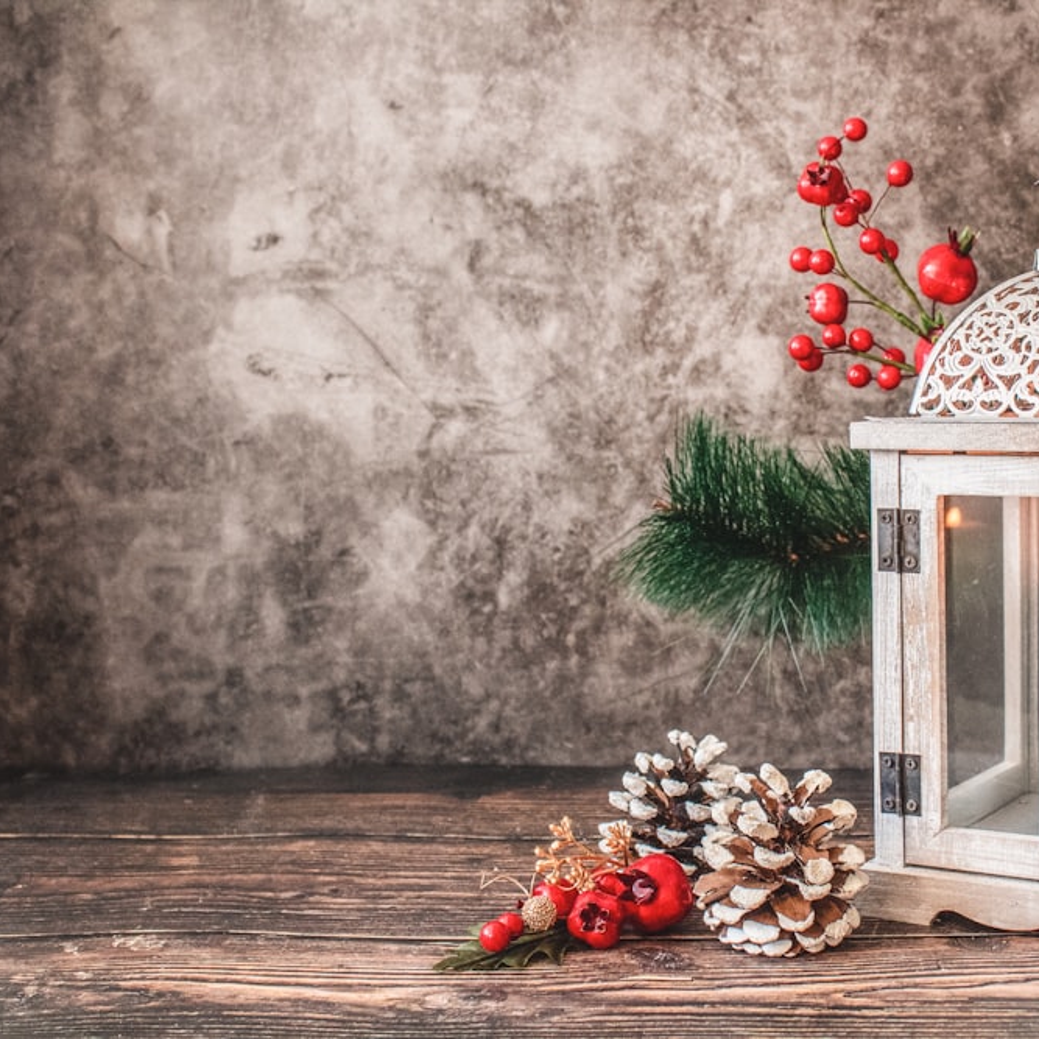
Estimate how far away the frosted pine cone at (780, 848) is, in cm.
104.1
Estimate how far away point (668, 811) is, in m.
1.18
